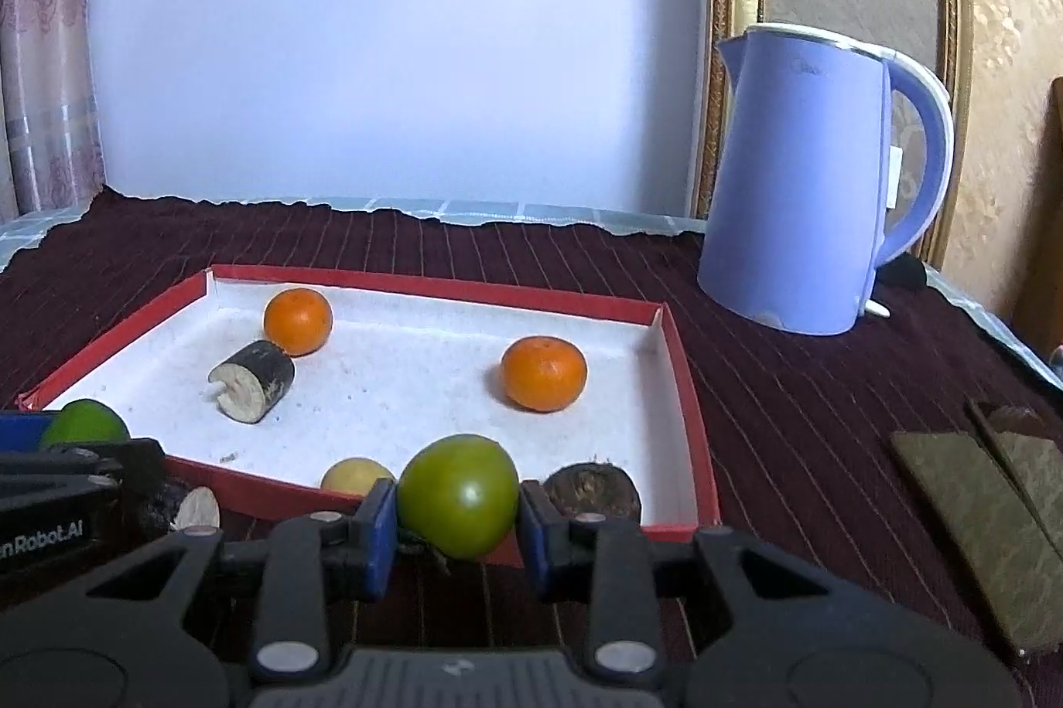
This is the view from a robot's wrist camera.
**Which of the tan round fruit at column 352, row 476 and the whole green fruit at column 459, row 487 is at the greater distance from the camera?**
the tan round fruit

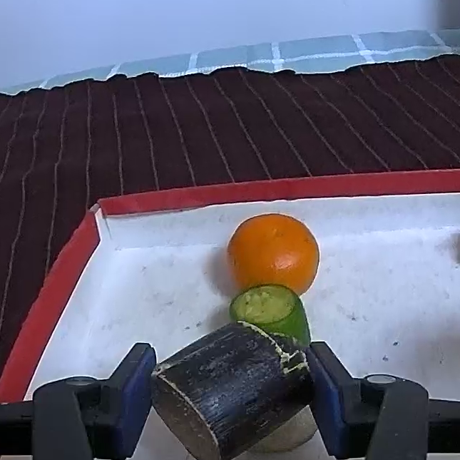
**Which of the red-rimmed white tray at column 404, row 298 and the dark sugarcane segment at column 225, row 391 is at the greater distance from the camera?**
the red-rimmed white tray

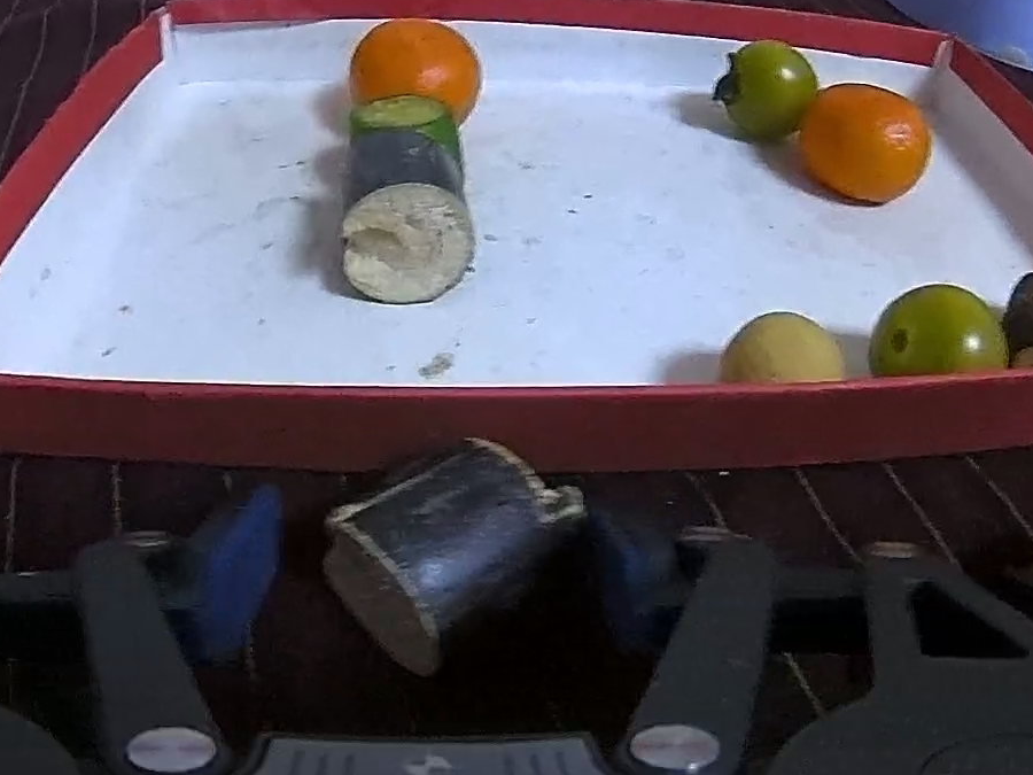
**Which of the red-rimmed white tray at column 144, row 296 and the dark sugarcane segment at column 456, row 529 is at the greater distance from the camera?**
the red-rimmed white tray

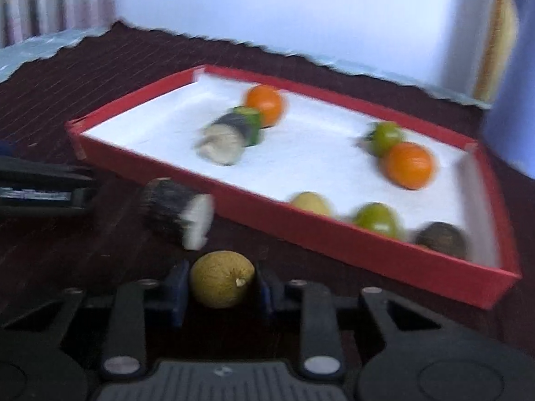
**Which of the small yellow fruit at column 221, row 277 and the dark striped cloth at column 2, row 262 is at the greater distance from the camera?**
the dark striped cloth

